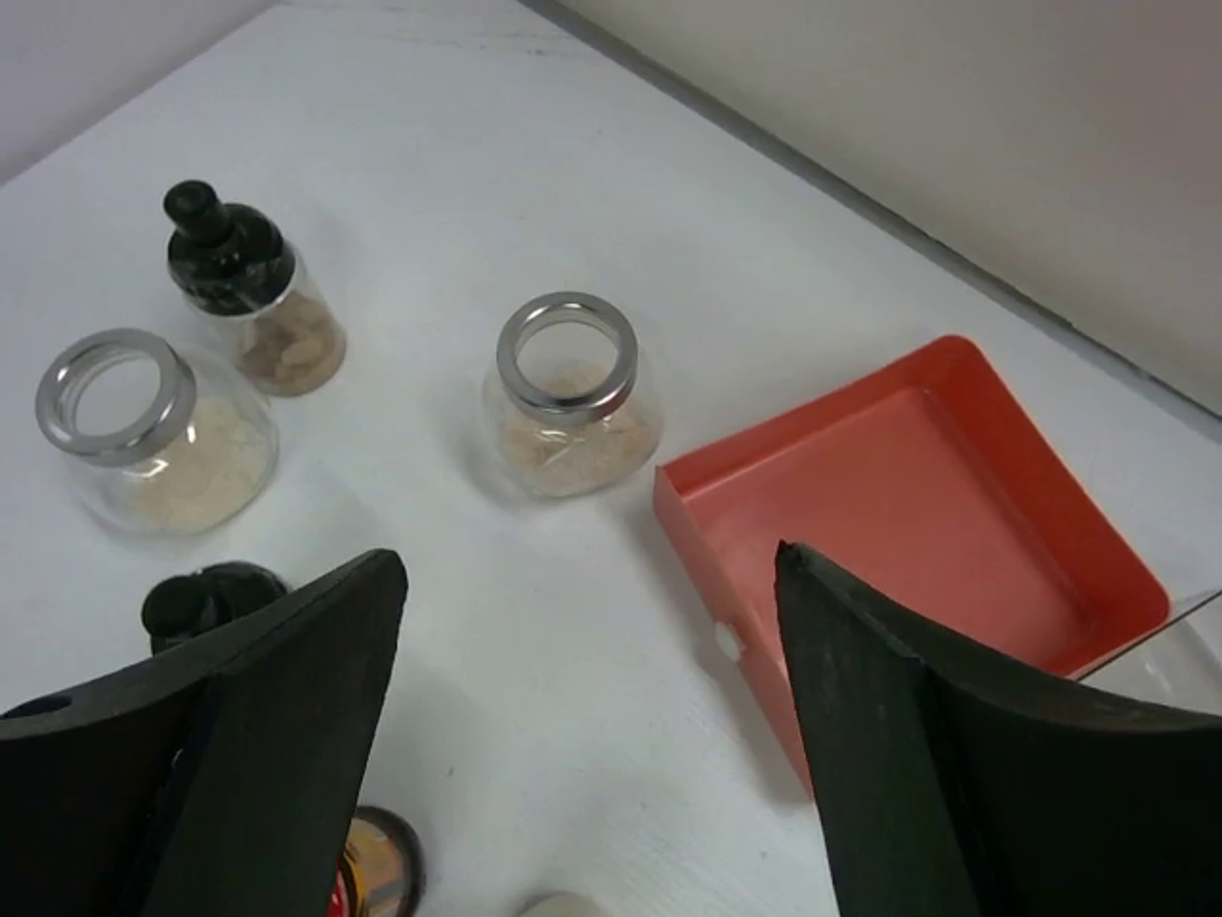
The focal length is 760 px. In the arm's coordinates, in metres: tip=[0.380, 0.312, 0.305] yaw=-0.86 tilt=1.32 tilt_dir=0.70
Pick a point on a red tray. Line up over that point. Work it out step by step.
Red tray: pixel (919, 476)
Going straight down, the gripper lands at: (599, 728)
Error right in the image ~ 0.192 m
Error up in the image ~ 0.139 m
Image right, in the arm's axes = (cos(yaw), sin(yaw)) = (cos(-0.86), sin(-0.86)) = (0.652, -0.758)
Image up, in the arm's axes = (-sin(yaw), cos(yaw)) = (0.758, 0.652)
Move = error right * image right + error up * image up = 0.192 * (0.652, -0.758) + 0.139 * (0.758, 0.652) = (0.231, -0.055) m
Target = tip + move = (0.380, 0.312) + (0.231, -0.055) = (0.611, 0.257) m
Distance to move = sqrt(0.231**2 + (-0.055)**2) = 0.237 m
Lined up before the move (within 0.02 m)? 0.237 >= 0.02, so no
